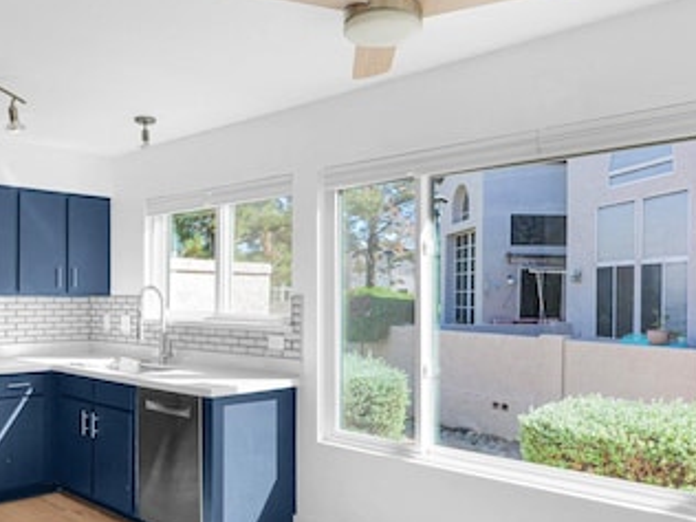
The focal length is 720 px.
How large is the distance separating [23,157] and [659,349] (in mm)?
4224

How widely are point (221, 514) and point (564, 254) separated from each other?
80.8 inches

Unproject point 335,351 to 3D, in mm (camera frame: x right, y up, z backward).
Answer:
(-77, -493, -3899)

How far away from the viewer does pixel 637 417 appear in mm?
2980

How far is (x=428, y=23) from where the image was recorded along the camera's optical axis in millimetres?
2904

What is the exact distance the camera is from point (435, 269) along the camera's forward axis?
3.64 meters

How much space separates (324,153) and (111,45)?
1.31m

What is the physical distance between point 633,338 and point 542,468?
677mm

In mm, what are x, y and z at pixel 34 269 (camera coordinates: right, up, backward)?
(-2252, -63, -4939)

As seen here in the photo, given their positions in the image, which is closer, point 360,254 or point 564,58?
point 564,58

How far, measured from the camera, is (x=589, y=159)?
3119 mm

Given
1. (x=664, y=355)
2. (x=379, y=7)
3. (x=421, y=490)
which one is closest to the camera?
(x=379, y=7)

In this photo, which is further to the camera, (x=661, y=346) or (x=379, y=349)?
(x=379, y=349)

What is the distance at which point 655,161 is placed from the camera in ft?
9.70

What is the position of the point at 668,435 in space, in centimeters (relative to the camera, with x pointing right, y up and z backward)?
(121, -67, -290)

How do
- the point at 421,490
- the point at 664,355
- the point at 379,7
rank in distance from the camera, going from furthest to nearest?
1. the point at 421,490
2. the point at 664,355
3. the point at 379,7

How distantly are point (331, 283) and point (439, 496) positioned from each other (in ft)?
4.10

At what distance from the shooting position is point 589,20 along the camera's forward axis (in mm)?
2951

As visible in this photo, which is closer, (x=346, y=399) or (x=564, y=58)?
(x=564, y=58)

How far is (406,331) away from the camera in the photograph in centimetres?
369

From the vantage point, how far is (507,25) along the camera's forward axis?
9.66 ft

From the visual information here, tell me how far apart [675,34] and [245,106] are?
2167mm

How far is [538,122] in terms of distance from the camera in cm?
314
